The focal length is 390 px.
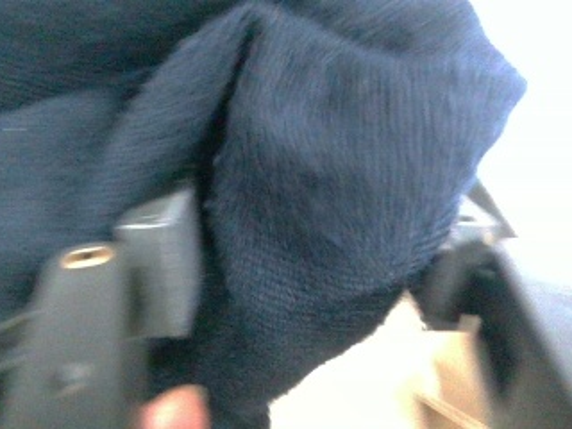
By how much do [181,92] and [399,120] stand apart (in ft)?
0.157

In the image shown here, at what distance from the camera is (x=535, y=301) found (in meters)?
0.066

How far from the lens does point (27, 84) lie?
0.346 ft

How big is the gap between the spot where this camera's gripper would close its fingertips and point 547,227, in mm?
142

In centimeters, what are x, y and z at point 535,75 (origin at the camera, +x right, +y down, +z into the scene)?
(12.3, -6.8, 19.4)

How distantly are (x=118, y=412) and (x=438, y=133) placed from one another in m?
0.072

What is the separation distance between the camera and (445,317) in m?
0.084

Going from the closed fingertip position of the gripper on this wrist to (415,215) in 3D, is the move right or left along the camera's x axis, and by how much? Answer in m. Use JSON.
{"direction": "right", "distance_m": 0.025}

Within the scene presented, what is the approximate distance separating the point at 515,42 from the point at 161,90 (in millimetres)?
188

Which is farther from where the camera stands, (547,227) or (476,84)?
(547,227)

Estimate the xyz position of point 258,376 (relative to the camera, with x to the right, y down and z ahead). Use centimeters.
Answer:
(-0.7, 3.9, 9.4)

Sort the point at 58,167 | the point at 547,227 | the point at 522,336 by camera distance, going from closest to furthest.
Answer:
1. the point at 522,336
2. the point at 58,167
3. the point at 547,227

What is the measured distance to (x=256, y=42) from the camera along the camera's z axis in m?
0.084

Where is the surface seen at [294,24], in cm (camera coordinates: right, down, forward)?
(0.2, -4.2, 8.4)

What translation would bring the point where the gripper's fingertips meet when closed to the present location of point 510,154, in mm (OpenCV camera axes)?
(105, -24, 79)

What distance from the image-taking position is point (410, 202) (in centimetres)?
7.8

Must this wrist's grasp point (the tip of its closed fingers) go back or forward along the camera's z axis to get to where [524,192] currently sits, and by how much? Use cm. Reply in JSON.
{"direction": "forward", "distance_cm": 7.7}

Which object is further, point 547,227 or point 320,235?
point 547,227

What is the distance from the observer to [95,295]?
0.222 ft

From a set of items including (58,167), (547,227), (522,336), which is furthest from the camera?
(547,227)

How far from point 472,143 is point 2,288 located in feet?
0.367

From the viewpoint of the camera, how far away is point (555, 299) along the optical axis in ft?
0.217

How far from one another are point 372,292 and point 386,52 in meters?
0.051

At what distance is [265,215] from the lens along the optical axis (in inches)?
3.39

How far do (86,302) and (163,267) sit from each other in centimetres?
1.7

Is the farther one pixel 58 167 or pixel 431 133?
pixel 58 167

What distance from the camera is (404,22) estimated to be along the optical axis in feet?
0.277
